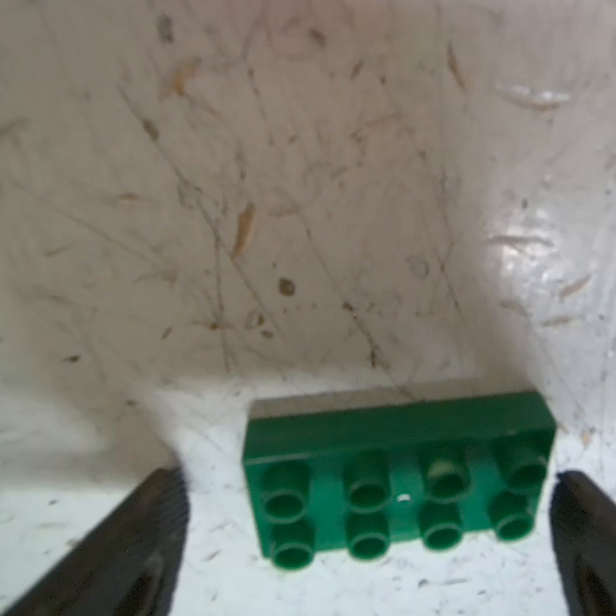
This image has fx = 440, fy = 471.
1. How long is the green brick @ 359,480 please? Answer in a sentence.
The actual length of the green brick @ 359,480 is close to 0.060 m.
